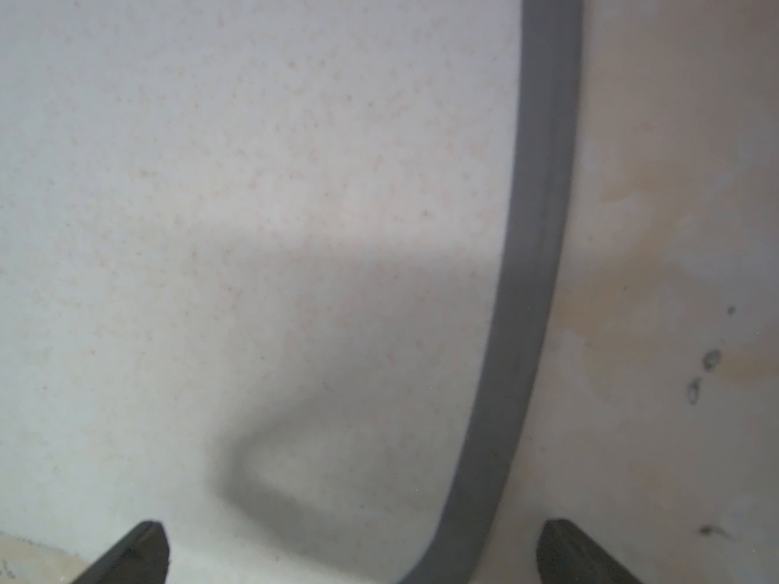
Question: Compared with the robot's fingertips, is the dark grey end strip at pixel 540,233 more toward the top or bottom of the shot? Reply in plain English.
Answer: The dark grey end strip at pixel 540,233 is nearer the top of the shot than the robot's fingertips.

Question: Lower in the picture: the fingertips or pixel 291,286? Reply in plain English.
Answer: The fingertips are lower in the picture.

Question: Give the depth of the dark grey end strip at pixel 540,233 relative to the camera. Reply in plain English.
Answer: Roughly 8.2 centimetres.

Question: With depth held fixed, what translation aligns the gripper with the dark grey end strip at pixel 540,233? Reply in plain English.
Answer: You'd go 3.8 centimetres to the right and 6.2 centimetres up.

